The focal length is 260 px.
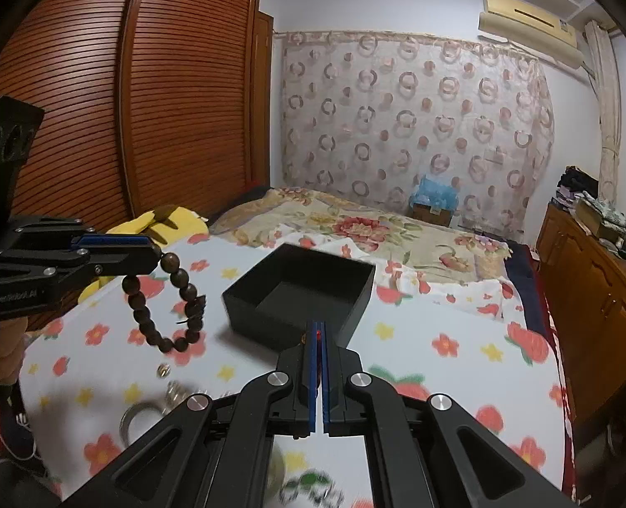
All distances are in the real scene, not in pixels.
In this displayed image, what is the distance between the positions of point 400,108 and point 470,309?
65.19 inches

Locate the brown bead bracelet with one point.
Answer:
(167, 303)

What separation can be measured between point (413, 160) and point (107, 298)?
6.713ft

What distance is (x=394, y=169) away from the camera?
1.92 m

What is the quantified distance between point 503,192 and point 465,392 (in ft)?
6.42

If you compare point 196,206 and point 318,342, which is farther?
point 196,206

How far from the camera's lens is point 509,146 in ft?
4.45

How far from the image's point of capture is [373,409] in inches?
2.38

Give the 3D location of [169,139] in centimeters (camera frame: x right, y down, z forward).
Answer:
(-58.0, -46.8, 84.7)

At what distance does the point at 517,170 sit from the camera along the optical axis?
1389mm

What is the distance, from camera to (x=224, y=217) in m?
1.11

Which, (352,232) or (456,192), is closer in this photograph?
(352,232)

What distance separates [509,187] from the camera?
58.30 inches

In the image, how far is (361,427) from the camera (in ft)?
0.20

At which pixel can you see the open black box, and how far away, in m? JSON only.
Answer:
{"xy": [297, 295], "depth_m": 0.337}

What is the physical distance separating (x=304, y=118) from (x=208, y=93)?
125.4cm

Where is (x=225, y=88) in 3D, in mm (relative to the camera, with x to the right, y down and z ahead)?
(-428, -810, 1000)

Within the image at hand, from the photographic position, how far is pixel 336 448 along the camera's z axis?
164mm

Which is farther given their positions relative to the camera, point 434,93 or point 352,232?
point 434,93
